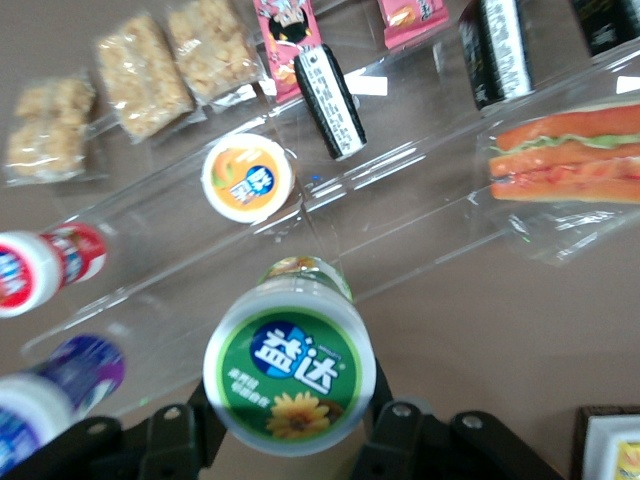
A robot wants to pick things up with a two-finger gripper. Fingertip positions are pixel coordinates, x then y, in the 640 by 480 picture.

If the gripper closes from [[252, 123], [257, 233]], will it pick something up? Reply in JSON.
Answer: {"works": true}

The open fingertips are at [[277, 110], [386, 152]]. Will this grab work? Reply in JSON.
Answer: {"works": false, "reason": "blocked"}

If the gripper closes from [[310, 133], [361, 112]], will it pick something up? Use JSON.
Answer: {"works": true}

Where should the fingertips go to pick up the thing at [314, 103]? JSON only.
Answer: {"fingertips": [[298, 125], [362, 95]]}

